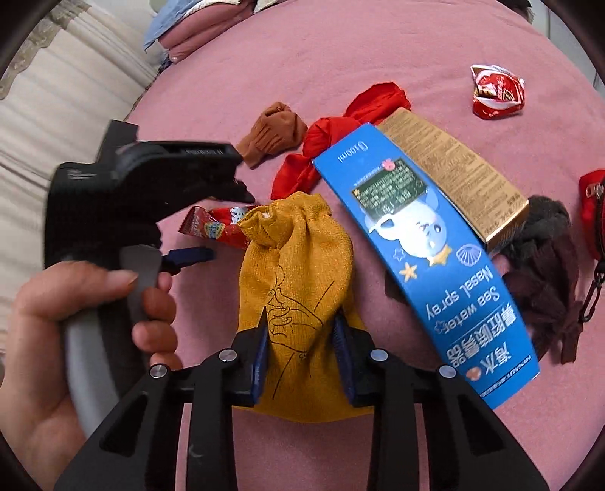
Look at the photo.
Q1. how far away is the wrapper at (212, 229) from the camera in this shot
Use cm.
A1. Close to 21.6cm.

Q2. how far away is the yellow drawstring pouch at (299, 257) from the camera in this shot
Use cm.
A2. Estimated at 10.5cm.

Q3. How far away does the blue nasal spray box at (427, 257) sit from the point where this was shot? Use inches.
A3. It's 3.9in away.

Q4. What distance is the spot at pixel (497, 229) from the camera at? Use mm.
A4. The depth is 84mm.

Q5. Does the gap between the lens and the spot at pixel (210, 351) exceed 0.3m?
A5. No.

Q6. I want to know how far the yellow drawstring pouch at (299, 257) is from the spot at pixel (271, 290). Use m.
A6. Around 0.020m.

